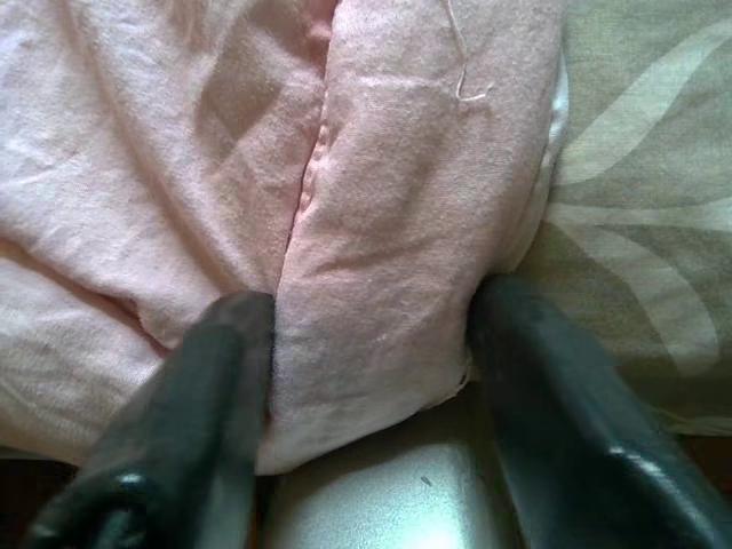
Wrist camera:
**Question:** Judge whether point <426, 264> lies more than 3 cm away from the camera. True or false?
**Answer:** true

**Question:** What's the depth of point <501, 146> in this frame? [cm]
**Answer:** I'd estimate 8.2 cm.

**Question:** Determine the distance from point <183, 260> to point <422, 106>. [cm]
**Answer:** Around 6.2 cm.

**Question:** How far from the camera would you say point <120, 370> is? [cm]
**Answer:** Around 10.2 cm.

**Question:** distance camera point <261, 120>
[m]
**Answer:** About 0.093 m from the camera.

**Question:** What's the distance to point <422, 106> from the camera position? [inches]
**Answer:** Roughly 3.2 in.

